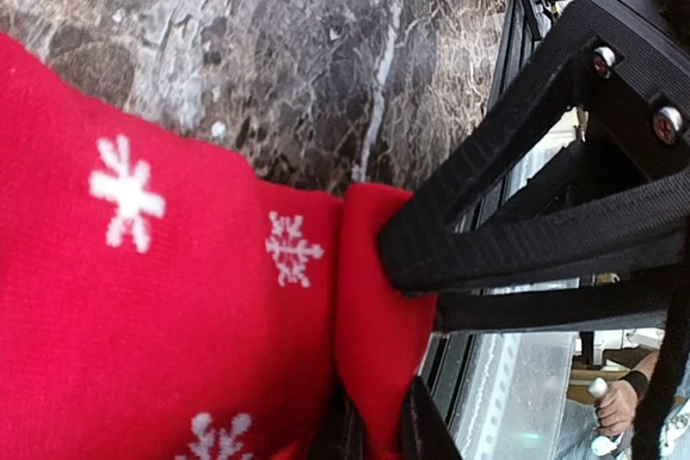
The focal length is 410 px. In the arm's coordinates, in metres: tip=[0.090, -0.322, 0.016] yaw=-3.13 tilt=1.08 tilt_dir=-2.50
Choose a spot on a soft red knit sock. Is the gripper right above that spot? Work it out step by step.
Soft red knit sock: pixel (182, 306)
Spot straight below the gripper: (344, 382)
Offset right in the image ≈ -0.047 m
Offset up in the image ≈ 0.028 m
Image right, in the arm's axes = (cos(yaw), sin(yaw)) = (cos(-3.13), sin(-3.13)) = (-1.000, -0.012)
Image up, in the arm's axes = (-sin(yaw), cos(yaw)) = (0.012, -1.000)
Move = offset right × image right + offset up × image up = -0.047 × (-1.000, -0.012) + 0.028 × (0.012, -1.000) = (0.047, -0.027) m
New position = tip + move = (0.090, -0.322) + (0.047, -0.027) = (0.137, -0.349) m
Distance to move = √(0.047² + (-0.027)²) = 0.054 m
Lined up (within 0.02 m)? 0.054 ≥ 0.02, so no
